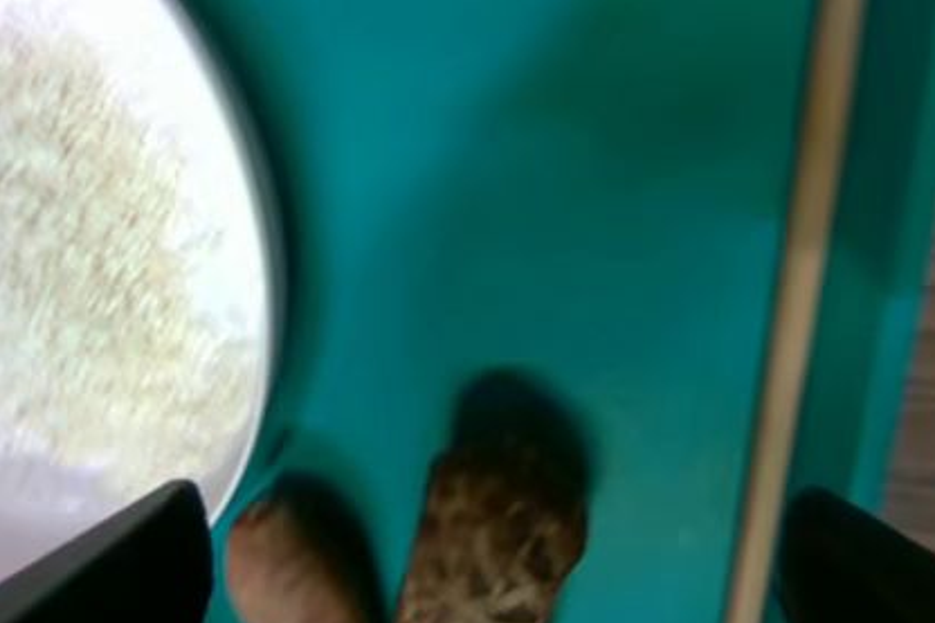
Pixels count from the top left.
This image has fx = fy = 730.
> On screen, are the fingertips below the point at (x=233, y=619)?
No.
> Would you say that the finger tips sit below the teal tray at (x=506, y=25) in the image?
Yes.
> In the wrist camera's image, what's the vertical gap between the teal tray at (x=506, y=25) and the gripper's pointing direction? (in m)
Move 0.053m up.
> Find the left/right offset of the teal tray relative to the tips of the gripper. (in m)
Maybe 0.002m right.
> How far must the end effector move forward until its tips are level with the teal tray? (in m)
0.074m in the pointing direction.
